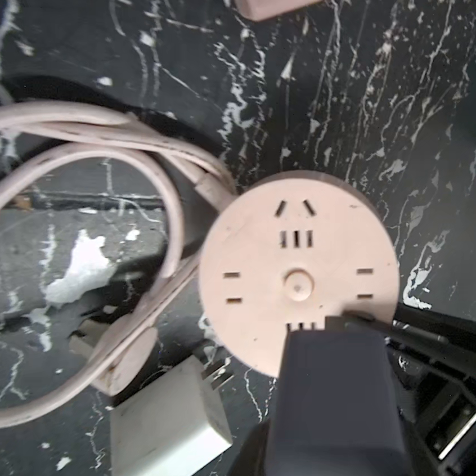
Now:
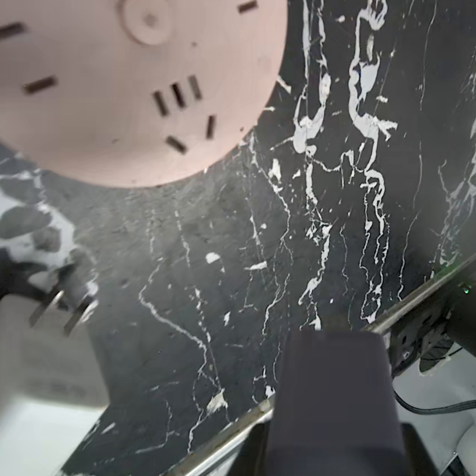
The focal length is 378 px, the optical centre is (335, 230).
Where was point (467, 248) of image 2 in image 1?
hidden
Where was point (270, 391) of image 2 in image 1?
hidden
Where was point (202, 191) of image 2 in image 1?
hidden
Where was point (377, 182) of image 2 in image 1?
hidden
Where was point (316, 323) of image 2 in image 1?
hidden
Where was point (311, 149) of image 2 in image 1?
hidden
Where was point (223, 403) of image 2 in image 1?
hidden
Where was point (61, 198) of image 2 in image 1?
hidden
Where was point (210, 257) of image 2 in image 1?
hidden
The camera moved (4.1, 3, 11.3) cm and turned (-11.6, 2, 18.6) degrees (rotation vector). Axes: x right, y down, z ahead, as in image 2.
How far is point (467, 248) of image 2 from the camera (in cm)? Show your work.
Same point in image 1: hidden, so can't triangulate
Depth by eye ≈ 38.5 cm
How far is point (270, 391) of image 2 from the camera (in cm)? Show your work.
Same point in image 1: hidden, so can't triangulate
Depth by eye ≈ 26.9 cm
